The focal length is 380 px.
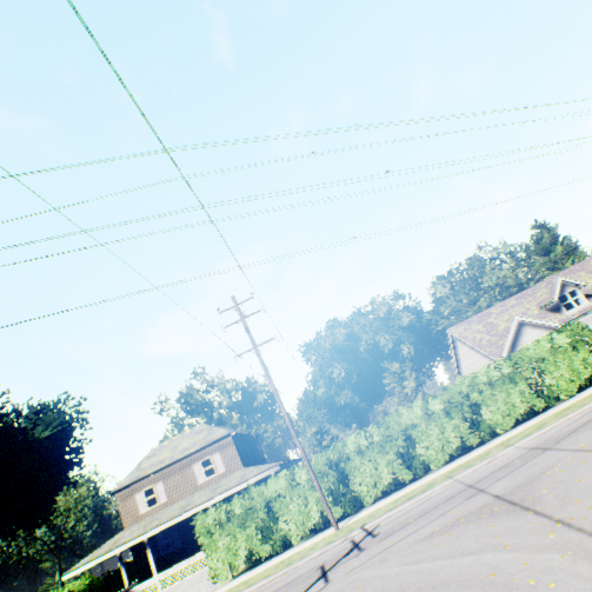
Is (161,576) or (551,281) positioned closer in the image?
(161,576)

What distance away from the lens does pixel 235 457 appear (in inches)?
1184

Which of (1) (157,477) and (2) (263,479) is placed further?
(2) (263,479)

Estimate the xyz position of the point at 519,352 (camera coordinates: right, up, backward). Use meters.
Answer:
(11.47, -2.99, -18.59)

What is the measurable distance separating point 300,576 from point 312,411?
2298 inches

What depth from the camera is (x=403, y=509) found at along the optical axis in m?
13.6

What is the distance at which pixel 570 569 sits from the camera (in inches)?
201

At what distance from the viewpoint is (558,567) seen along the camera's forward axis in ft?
17.3

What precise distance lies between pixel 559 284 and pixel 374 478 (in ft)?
78.6

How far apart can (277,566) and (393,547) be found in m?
6.81

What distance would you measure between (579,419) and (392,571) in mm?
9692

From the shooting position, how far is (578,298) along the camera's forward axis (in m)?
29.9

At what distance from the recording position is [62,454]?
4385cm

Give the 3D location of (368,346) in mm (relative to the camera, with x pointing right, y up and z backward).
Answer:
(13884, -9931, -69800)

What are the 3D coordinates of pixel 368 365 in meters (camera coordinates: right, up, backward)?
(13.85, -13.44, -69.45)

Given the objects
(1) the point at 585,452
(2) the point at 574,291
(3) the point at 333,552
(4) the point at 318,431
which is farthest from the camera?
(4) the point at 318,431

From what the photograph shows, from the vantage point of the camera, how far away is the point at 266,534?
1660 centimetres

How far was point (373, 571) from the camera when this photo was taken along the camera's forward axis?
894 cm

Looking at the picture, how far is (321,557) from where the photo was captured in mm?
12818

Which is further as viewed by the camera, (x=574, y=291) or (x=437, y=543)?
(x=574, y=291)

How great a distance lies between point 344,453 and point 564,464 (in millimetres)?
11600

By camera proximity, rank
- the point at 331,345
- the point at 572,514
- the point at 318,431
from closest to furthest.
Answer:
1. the point at 572,514
2. the point at 318,431
3. the point at 331,345

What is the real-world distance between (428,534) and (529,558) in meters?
4.05
